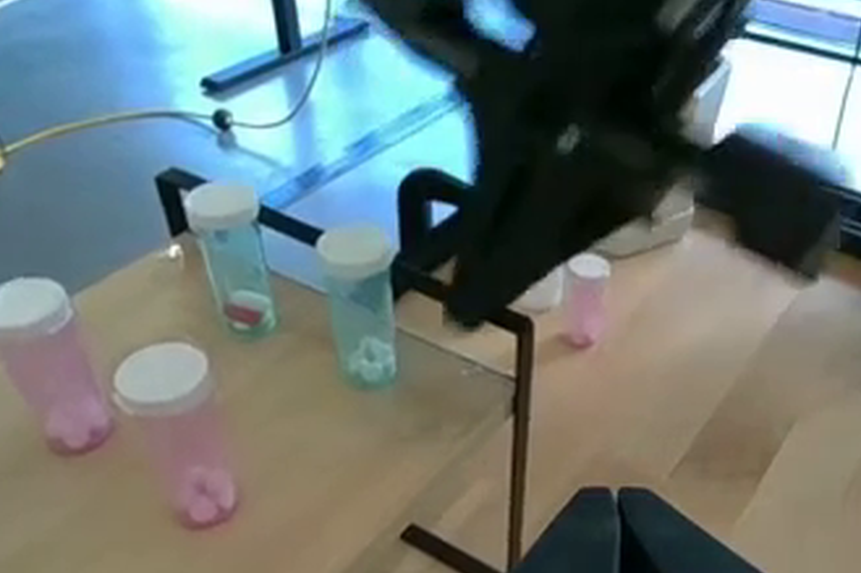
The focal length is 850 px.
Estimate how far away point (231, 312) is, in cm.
35.9
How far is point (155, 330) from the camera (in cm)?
36.4
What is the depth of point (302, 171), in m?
2.491
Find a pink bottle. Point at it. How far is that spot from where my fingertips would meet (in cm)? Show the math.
Where the fingertips would meet: at (611, 541), depth ≈ 11.0 cm
Pink bottle: at (30, 323), depth ≈ 27.4 cm
Ahead = object depth − fingertip depth = 27.4 − 11.0 = 16.4 cm
Right of the fingertips ≈ -17.4 cm
Down from the fingertips ≈ -4.2 cm
Total distance = √(ahead² + right² + down²) = √(16.4² + (-17.4)² + (-4.2)²) = 24.3 cm
